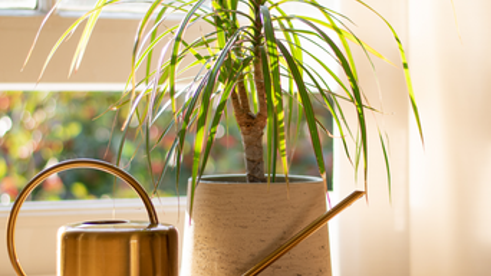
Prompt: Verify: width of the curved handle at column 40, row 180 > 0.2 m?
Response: no

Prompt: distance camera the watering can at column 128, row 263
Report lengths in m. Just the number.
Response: 1.045

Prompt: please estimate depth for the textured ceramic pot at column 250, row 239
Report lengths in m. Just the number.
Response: 1.100

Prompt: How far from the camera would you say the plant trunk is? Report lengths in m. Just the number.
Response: 1.158

